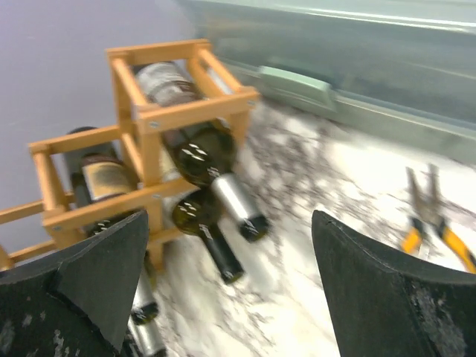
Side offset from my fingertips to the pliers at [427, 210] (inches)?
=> right by 8.7 inches
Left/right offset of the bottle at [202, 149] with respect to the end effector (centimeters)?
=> left by 3.2 centimeters
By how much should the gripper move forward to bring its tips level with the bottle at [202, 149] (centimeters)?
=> 13.7 centimeters
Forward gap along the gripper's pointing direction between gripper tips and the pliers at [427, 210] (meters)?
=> 0.106 meters
